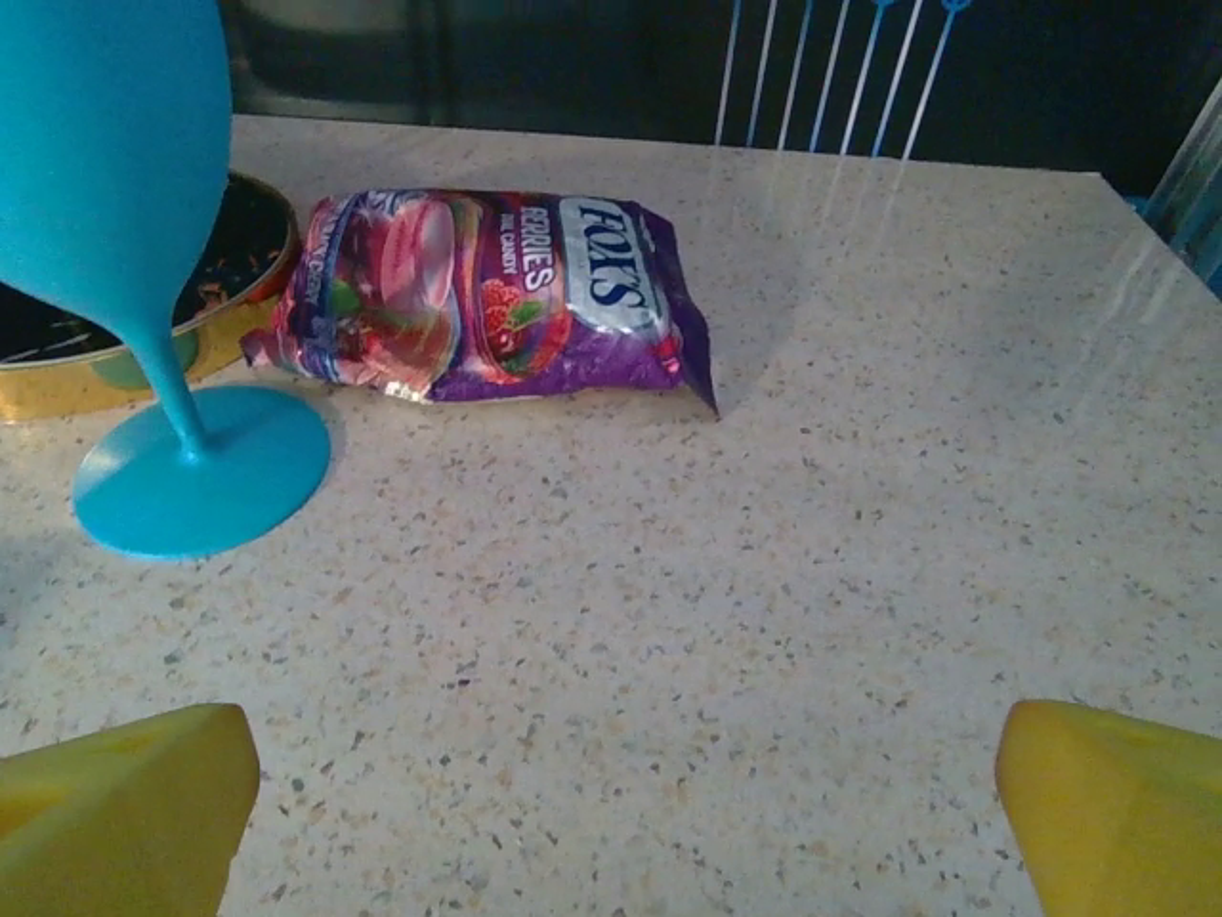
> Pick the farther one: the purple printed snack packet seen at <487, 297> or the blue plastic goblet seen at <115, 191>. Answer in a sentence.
Of the purple printed snack packet seen at <487, 297> and the blue plastic goblet seen at <115, 191>, the one with the larger depth is the purple printed snack packet.
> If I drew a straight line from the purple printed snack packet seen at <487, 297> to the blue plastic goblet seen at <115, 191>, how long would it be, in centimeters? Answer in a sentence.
The Euclidean distance from the purple printed snack packet seen at <487, 297> to the blue plastic goblet seen at <115, 191> measures 13.0 centimeters.
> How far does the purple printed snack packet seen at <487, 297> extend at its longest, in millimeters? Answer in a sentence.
Physically, the purple printed snack packet seen at <487, 297> is about 153 millimeters in length.
